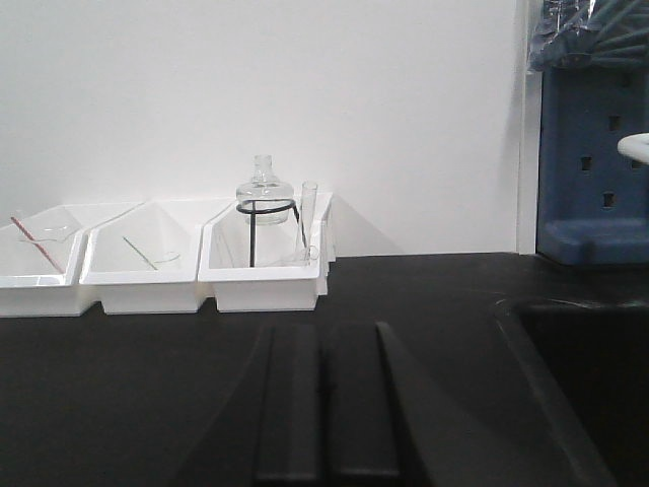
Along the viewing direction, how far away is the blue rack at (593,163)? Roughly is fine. 29 in.
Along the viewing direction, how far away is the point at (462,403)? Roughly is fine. 17 in.
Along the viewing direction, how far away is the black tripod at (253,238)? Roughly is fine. 26 in.
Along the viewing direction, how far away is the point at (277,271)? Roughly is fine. 24 in.
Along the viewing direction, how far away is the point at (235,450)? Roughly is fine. 3 in.
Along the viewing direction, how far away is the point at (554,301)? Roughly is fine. 24 in.
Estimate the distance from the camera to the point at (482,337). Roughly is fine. 21 in.
